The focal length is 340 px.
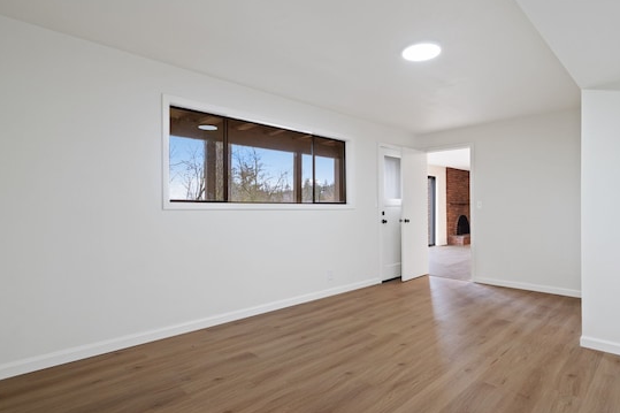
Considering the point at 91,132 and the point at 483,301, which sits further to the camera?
the point at 483,301

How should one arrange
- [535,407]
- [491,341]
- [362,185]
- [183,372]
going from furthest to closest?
1. [362,185]
2. [491,341]
3. [183,372]
4. [535,407]

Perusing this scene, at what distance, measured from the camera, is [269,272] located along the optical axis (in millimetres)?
3795

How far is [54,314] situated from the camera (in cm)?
252

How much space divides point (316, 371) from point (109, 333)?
1.70 meters

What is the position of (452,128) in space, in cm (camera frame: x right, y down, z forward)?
(229, -124, 549)

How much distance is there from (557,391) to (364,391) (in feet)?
3.86

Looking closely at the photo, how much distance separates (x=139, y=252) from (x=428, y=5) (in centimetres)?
282

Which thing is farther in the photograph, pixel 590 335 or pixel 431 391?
pixel 590 335

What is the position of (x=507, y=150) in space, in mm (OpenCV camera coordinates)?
(2870, -806, 4921)

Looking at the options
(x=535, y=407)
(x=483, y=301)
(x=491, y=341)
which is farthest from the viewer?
(x=483, y=301)

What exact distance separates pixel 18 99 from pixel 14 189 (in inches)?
24.4

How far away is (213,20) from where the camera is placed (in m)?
2.42

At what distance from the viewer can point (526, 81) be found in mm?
3416

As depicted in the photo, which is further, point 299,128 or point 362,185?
point 362,185

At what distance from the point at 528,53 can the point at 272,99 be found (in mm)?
2452

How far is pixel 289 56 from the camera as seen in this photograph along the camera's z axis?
2959 mm

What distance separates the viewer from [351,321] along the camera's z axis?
134 inches

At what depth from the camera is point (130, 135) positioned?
9.57 feet

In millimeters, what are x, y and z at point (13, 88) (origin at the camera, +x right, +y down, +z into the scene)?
(-2020, -802, 2441)

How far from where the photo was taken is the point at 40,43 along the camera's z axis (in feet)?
8.37

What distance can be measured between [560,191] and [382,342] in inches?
134

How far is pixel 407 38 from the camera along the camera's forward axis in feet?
8.53
